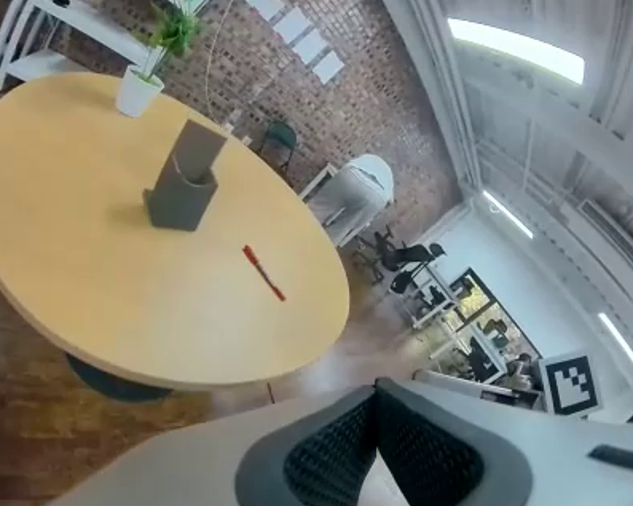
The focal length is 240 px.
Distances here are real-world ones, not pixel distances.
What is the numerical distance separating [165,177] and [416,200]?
4.525 meters

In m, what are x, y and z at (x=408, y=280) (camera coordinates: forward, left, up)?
(2.971, -1.201, -0.354)

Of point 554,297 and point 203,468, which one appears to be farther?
point 554,297

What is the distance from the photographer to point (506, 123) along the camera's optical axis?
221.7cm

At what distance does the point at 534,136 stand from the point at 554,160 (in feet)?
1.224

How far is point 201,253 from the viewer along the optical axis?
408 millimetres

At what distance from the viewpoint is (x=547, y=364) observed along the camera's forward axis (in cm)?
14.4

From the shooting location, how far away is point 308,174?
298.9 cm

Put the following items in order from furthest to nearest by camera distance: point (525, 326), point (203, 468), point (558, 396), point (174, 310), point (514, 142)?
point (525, 326), point (514, 142), point (174, 310), point (558, 396), point (203, 468)

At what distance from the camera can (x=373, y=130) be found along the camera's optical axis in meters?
2.827

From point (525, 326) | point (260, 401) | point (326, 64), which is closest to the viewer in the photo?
point (260, 401)

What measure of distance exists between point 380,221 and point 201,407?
3891mm

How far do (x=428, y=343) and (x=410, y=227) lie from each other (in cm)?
258.9

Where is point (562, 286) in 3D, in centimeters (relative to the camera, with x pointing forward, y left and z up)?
(291.0, -436.6, -56.1)

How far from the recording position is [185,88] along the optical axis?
71.01 inches

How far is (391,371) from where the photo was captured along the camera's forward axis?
1.961 meters

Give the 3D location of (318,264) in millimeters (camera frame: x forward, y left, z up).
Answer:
(704, -4, -32)

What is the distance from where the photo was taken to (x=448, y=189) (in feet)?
14.403

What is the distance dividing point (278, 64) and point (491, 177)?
3612 mm

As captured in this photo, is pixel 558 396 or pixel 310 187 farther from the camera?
pixel 310 187

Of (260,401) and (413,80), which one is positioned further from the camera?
(413,80)

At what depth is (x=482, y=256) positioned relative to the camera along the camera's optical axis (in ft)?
13.394

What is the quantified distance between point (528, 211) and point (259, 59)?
4.248m
